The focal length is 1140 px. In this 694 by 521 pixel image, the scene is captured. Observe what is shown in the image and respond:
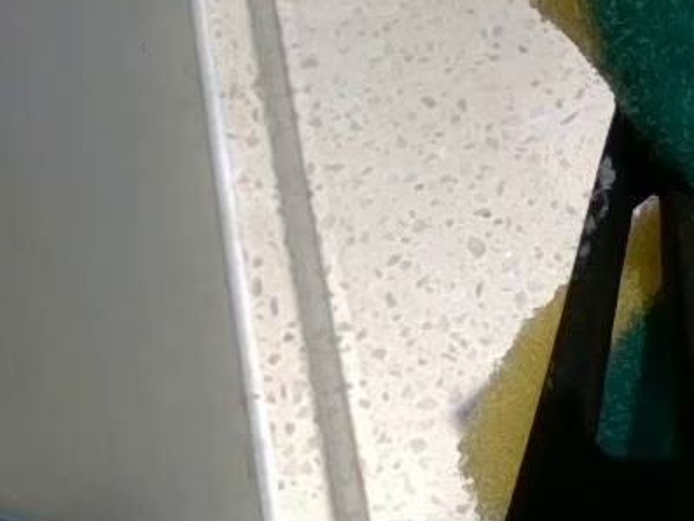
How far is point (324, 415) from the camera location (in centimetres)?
31.8

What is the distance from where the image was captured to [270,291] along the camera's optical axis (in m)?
0.321

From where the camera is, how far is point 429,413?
321 millimetres

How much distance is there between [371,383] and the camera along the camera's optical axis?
0.328 m

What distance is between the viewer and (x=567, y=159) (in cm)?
34.0

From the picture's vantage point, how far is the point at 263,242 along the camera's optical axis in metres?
0.322

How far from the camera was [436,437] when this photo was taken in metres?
0.318

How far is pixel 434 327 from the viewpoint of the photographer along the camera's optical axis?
33.0cm

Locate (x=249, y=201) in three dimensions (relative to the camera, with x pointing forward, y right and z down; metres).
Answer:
(0.323, -0.025, -0.016)

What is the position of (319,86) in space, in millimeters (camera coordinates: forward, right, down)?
(372, -8, -56)

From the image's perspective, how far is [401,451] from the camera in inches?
12.56
